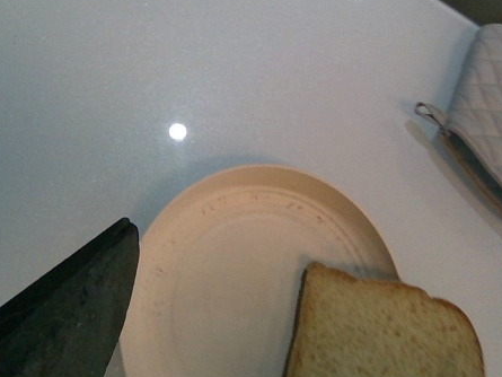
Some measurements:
1. Is the bread near (375, 342) within the 0.4 metres mark from the gripper's fingertips when measured in a straight line? (Y/N)
Y
2. The bread near (375, 342) stays where it is. Does the plate near (227, 252) need to move up or down in the image to get there?
down
3. quick check: the plate near (227, 252) to the left of gripper? (Y/N)
Y
